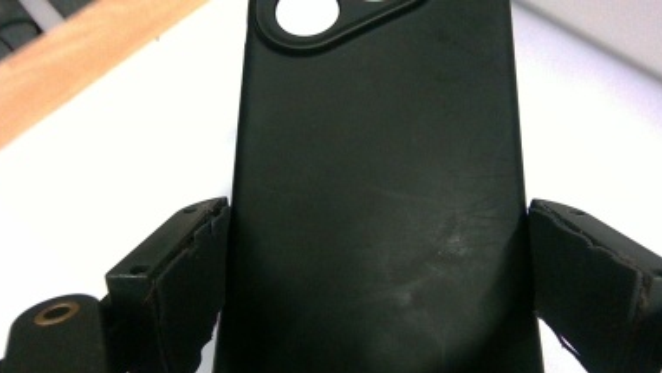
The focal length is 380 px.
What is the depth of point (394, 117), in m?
0.10
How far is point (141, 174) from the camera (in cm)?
19.6
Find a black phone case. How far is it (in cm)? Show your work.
Position in the image: (378, 325)
Edge pixels: (233, 208), (524, 208)
Apparent size = 524 - 233 = 291 px
True size ≈ 7.1 cm
Distance from the camera = focal length · true size / apparent size = 380 · 7.1 / 291 = 9.3 cm
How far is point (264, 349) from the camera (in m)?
0.09
